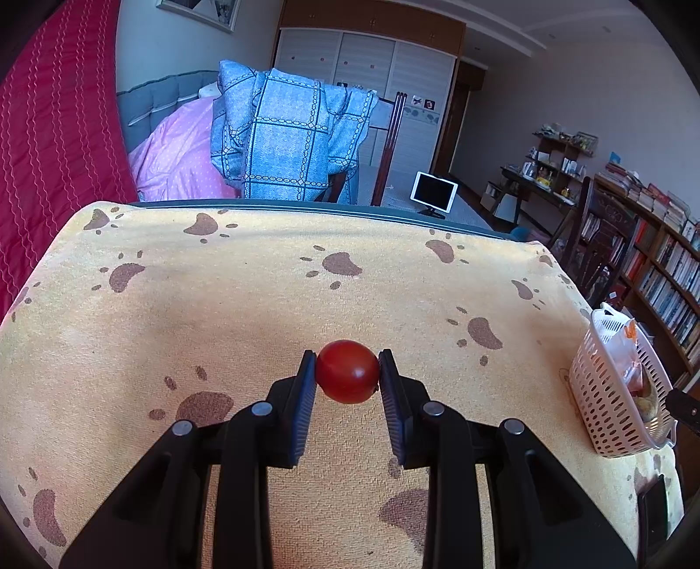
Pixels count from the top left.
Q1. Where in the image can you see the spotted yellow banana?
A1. no spotted yellow banana in view

